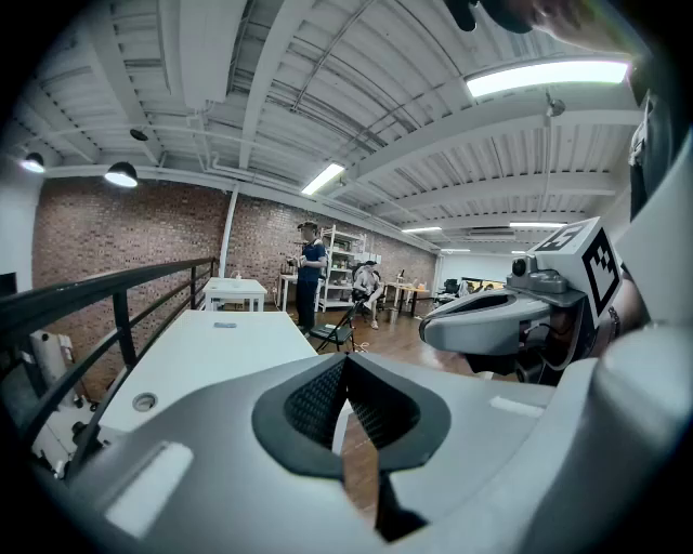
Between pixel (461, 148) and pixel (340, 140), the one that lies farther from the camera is pixel (340, 140).
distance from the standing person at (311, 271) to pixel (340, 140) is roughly 205 centimetres
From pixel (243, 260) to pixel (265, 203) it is 134 centimetres.
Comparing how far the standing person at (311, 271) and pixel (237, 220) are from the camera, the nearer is the standing person at (311, 271).
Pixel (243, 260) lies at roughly 311 centimetres from the camera.
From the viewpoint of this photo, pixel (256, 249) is 325 centimetres away.
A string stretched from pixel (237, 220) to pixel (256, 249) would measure 74 centimetres.
